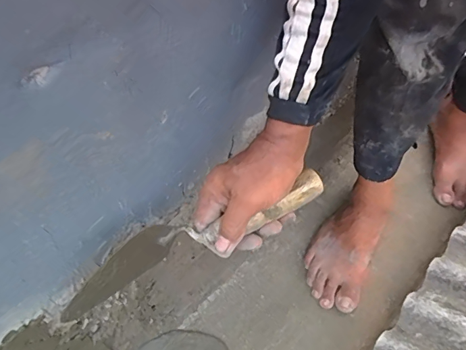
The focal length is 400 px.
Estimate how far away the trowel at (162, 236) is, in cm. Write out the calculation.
Opposite edges: (79, 290), (323, 190)
Physical span: about 27.4 cm
Span in pixels = sqrt((323 - 79)^2 + (290 - 190)^2) = 264 px
Depth = focal length * physical span / span in pixels = 400 * 27.4 / 264 = 41.5 cm
